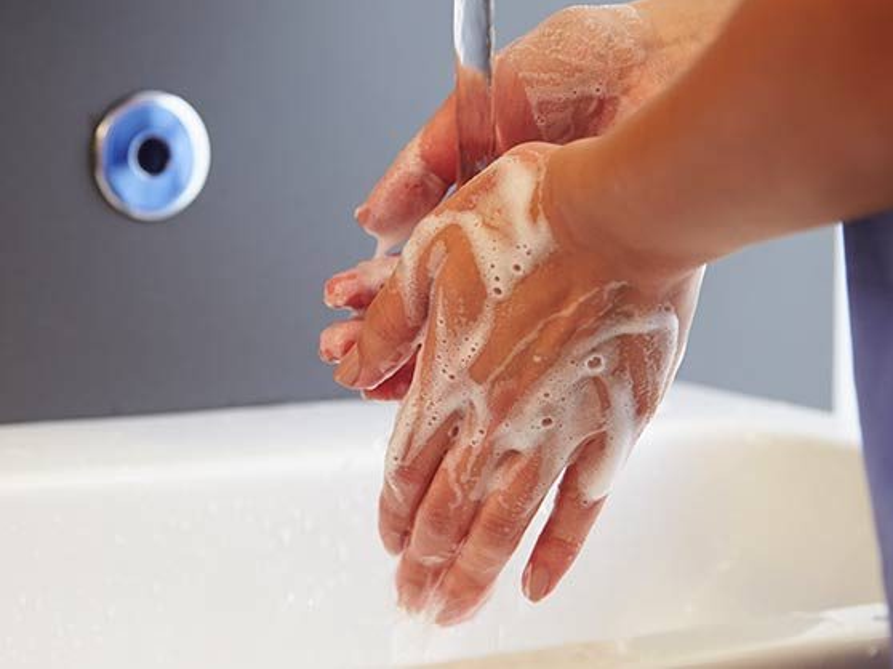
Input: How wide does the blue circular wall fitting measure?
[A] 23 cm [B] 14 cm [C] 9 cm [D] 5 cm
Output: D
